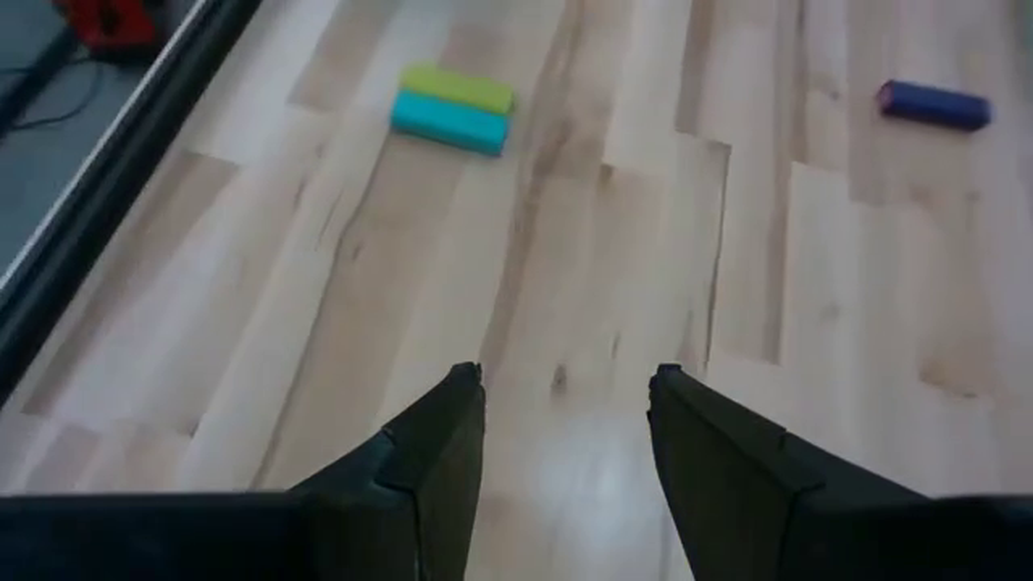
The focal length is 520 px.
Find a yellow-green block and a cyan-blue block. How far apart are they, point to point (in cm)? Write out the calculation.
Yellow-green block: at (475, 91), depth ≈ 35.3 cm
Cyan-blue block: at (454, 123), depth ≈ 34.1 cm
Offset across the image ≈ 2.9 cm
Depth offset = 35.3 - 34.1 = 1.2 cm
Straight-line distance = √(offset across the image² + depth offset²) = √(2.9² + 1.2²) = 3.1 cm
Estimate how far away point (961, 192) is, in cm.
37.5
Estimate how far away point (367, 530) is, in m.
0.045
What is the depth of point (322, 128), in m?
0.348
